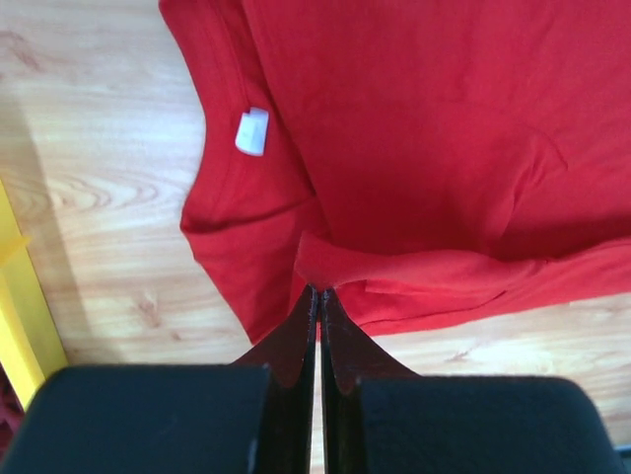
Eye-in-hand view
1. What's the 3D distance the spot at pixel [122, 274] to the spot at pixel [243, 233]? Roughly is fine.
9 cm
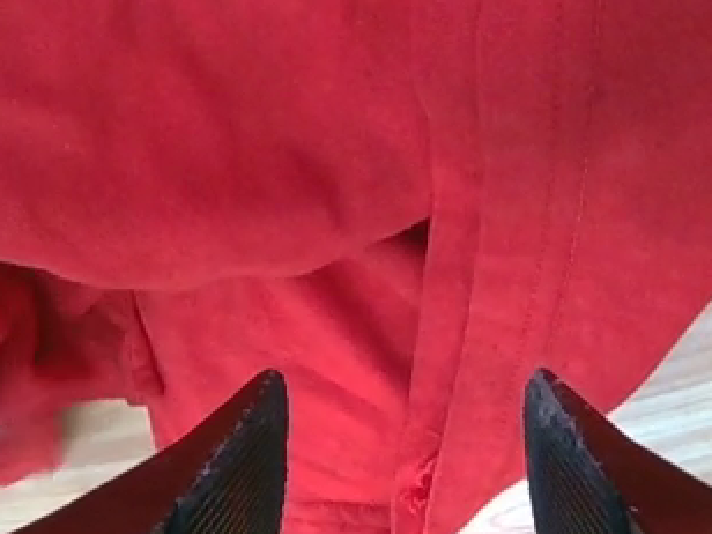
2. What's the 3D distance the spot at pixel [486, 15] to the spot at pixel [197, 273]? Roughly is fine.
8 cm
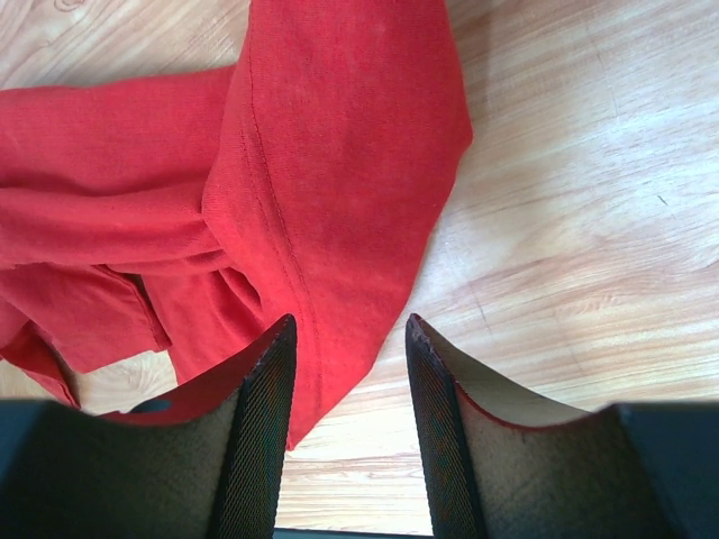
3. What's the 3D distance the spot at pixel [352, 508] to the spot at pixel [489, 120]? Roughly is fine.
26 cm
